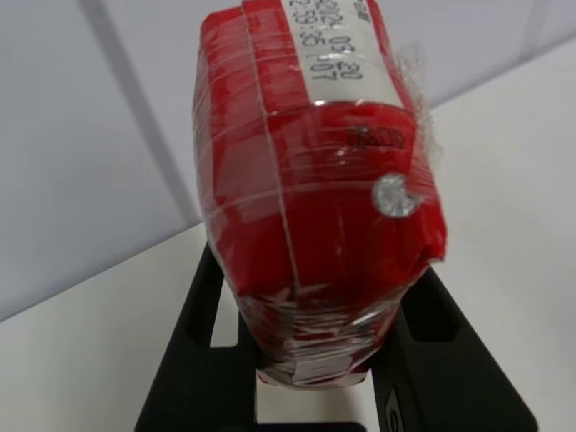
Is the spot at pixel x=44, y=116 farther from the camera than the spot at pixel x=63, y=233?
no
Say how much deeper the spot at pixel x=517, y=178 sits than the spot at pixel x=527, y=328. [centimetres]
9
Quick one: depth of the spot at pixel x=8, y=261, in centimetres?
37
